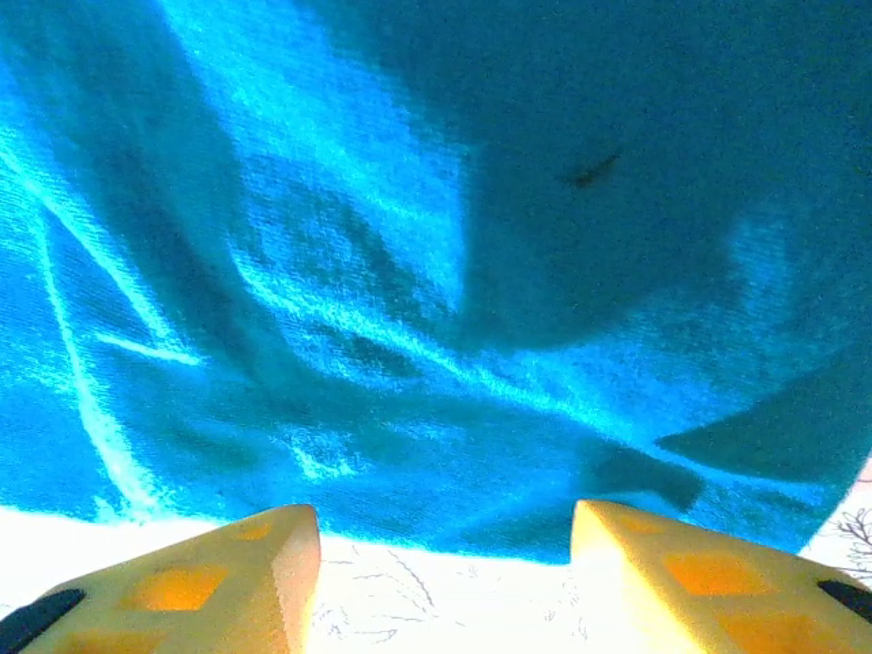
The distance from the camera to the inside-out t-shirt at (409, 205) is 78 mm.
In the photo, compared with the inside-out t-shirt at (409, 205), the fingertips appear lower.
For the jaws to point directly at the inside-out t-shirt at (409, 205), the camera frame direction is up.
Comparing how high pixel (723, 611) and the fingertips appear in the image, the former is lower.
